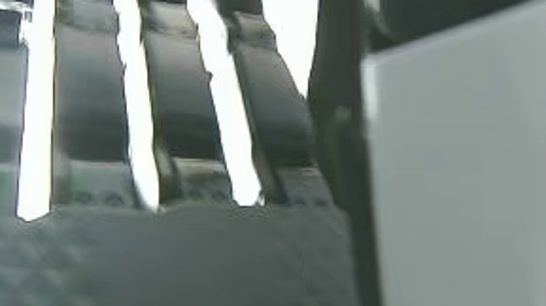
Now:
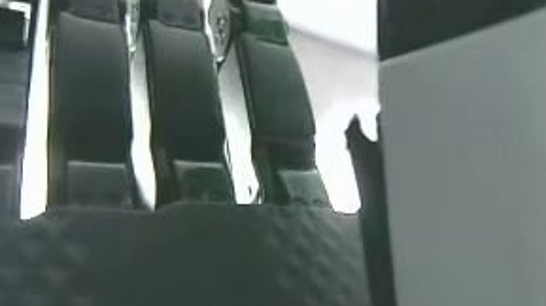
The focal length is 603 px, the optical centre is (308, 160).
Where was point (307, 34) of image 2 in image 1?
out of view
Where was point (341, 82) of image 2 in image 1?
out of view
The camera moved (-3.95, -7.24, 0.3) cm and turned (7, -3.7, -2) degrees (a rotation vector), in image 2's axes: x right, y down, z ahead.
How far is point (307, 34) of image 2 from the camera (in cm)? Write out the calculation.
In image 1: out of view, so can't triangulate
Estimated depth ≈ 55.0 cm
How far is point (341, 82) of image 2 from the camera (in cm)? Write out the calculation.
In image 1: out of view, so can't triangulate
Estimated depth ≈ 58.6 cm
